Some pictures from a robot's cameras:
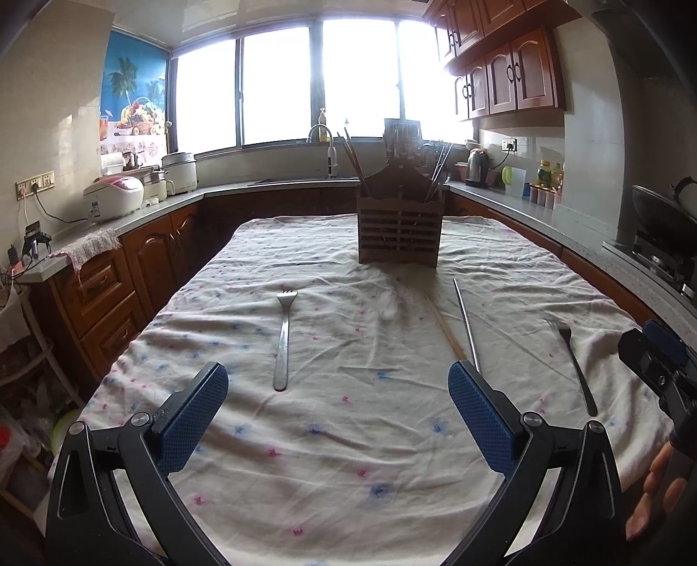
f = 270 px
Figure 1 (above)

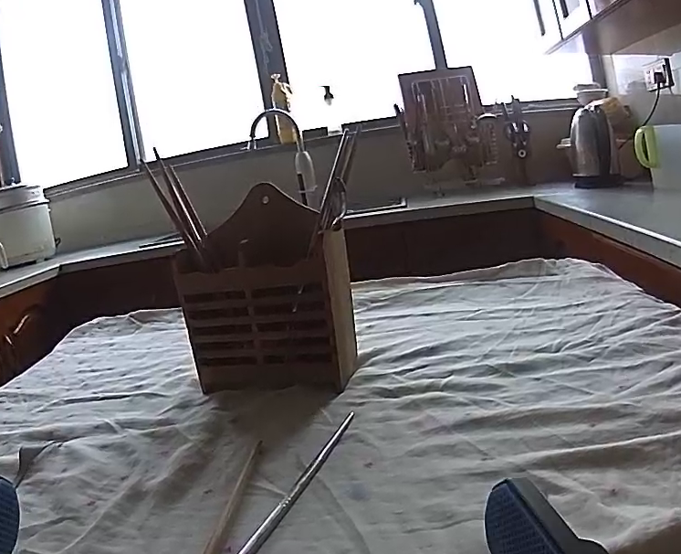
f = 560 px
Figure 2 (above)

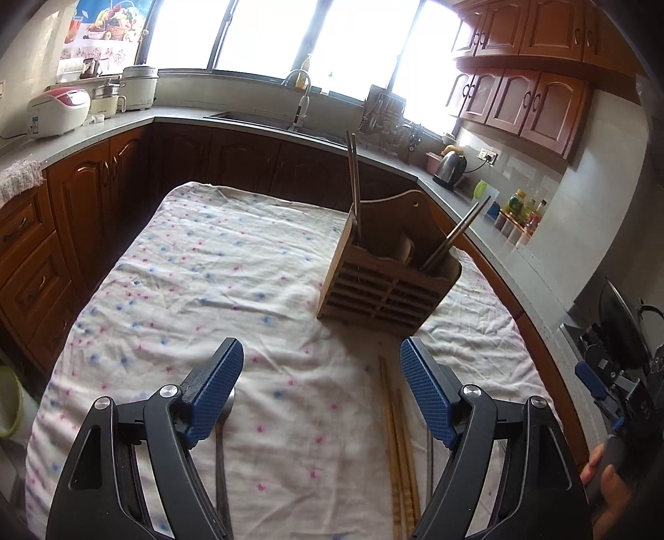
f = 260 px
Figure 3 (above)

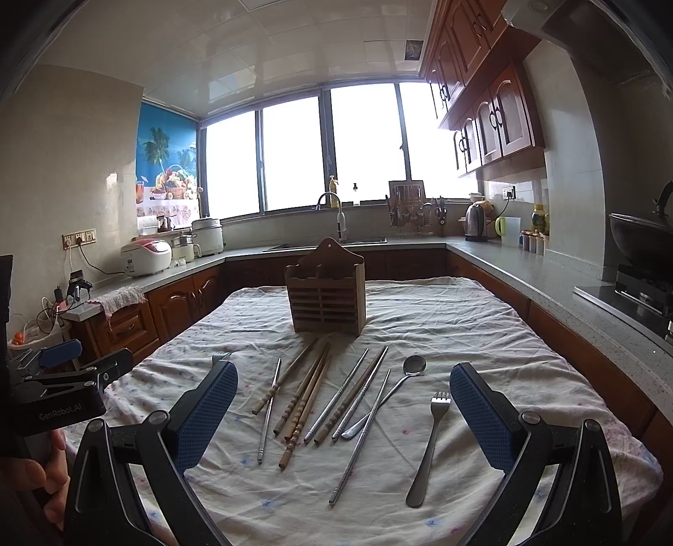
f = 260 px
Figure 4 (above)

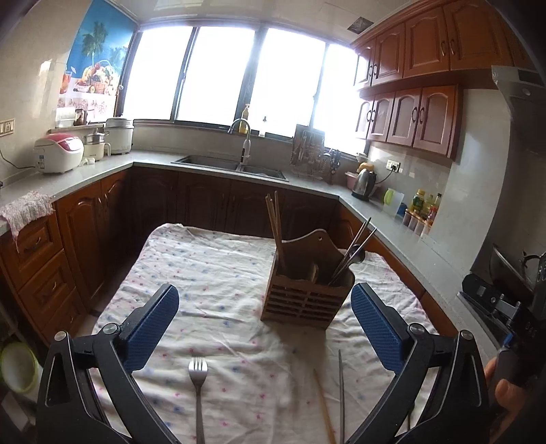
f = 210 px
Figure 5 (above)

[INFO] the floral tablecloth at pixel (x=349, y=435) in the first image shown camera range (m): 0.18
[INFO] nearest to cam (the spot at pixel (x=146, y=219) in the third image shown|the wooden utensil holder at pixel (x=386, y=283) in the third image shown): wooden utensil holder at pixel (x=386, y=283) in the third image shown
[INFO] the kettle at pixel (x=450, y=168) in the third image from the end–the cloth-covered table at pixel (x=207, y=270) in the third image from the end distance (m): 1.40
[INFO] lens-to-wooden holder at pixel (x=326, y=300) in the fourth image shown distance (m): 0.50
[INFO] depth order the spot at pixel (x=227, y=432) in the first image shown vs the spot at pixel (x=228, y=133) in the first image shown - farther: spot at pixel (x=228, y=133) in the first image shown
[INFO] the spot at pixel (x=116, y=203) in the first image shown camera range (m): 0.92
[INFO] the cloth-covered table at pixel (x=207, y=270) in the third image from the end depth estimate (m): 0.34
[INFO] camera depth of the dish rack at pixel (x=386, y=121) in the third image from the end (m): 1.35
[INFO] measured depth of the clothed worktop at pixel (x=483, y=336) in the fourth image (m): 0.43
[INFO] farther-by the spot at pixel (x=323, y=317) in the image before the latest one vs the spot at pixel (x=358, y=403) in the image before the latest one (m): 0.21
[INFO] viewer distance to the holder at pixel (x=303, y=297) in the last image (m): 0.36
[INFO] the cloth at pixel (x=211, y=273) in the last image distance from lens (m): 0.48
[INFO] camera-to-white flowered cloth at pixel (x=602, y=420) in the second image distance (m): 0.35
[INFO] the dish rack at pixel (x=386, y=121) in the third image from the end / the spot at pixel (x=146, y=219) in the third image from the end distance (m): 1.57
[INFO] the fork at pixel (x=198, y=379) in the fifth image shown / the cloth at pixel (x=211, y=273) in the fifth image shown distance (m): 0.27
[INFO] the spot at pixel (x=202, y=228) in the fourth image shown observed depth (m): 1.80
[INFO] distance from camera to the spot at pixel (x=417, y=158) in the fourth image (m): 1.96
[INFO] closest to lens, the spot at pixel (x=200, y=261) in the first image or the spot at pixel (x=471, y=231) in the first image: spot at pixel (x=471, y=231) in the first image
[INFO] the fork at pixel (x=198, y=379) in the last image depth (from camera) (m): 0.24
